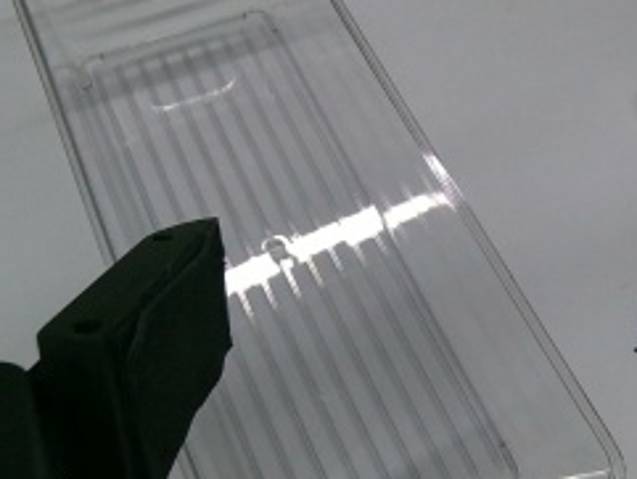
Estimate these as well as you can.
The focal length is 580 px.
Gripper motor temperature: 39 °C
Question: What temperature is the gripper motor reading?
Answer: The gripper motor is reading 39 °C.

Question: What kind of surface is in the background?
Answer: It is a plain, smooth grey surface.

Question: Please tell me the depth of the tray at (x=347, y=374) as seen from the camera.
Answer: approximately 22.1cm

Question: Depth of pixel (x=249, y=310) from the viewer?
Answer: approximately 23.2cm

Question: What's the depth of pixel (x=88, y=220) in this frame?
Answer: approximately 24.8cm

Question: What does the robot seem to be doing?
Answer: Possibly reaching toward a clear plastic piece

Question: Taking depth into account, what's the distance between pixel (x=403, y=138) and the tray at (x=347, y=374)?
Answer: approximately 11.2cm

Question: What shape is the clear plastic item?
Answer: It is a long rectangle with rounded corners.

